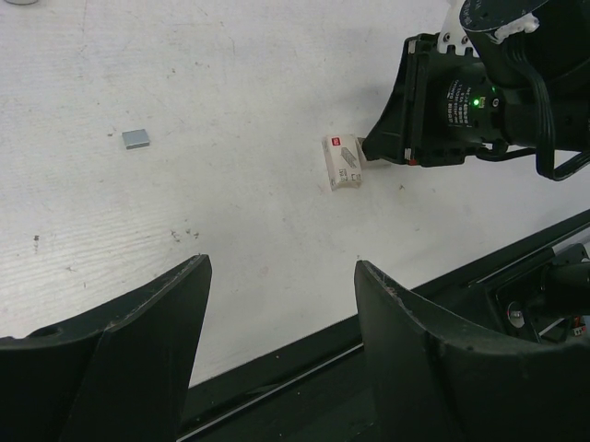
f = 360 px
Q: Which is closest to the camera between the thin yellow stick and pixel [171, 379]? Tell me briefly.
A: This image doesn't seem to have a thin yellow stick in it.
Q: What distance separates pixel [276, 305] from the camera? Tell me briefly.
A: Maybe 31.8 centimetres.
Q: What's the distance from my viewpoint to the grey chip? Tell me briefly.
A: Estimated at 30.1 centimetres.
